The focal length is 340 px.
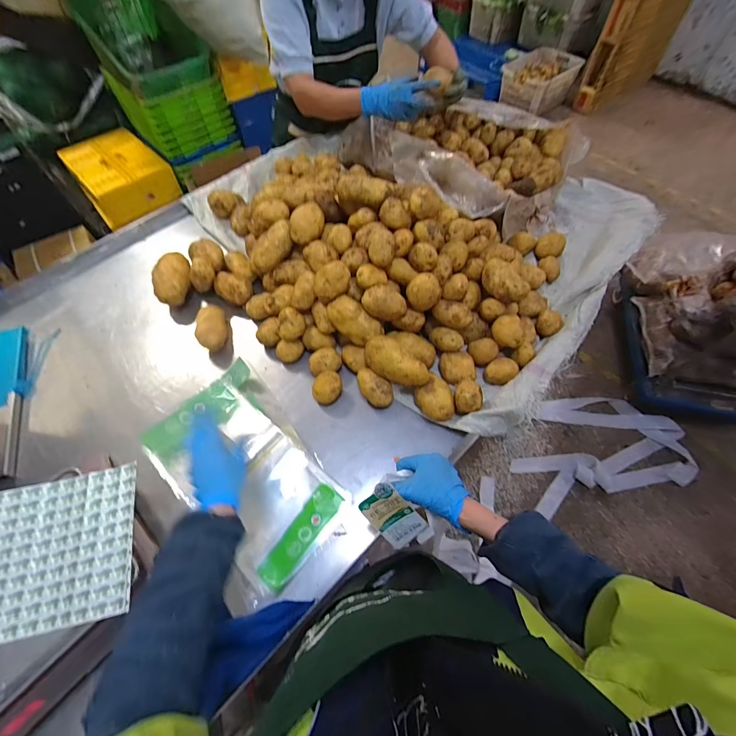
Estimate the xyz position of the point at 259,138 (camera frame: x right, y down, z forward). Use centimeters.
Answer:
(-59.1, -124.7, 186.9)

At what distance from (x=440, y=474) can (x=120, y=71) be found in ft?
7.020

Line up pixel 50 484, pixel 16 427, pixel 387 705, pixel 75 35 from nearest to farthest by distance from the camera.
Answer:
pixel 387 705 < pixel 50 484 < pixel 16 427 < pixel 75 35

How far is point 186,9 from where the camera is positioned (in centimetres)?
136.8

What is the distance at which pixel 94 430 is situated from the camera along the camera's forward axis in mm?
743

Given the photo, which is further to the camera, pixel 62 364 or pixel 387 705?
pixel 62 364

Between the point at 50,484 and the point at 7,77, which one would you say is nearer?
the point at 50,484

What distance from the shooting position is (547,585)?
15.73 inches

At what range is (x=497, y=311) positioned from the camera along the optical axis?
2.400ft

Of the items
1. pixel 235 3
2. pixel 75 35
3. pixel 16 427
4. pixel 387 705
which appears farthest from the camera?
pixel 75 35

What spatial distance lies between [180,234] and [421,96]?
78.8 cm

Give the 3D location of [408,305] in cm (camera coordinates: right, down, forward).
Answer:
(8.6, -13.3, 72.7)

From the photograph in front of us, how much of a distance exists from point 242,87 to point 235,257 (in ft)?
4.381

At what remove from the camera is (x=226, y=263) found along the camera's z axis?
90.9 centimetres

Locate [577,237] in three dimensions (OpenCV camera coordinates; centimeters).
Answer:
(56.7, -35.4, 93.1)

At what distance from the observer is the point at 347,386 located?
0.773 metres

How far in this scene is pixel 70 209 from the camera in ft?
5.562

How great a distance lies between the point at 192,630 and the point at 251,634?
20.4 centimetres

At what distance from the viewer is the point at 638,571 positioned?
1.197 meters

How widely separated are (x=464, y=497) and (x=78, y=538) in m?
0.578

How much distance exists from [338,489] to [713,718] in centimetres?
51.0

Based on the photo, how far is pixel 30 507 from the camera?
1.772ft

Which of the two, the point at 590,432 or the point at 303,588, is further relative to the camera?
the point at 590,432
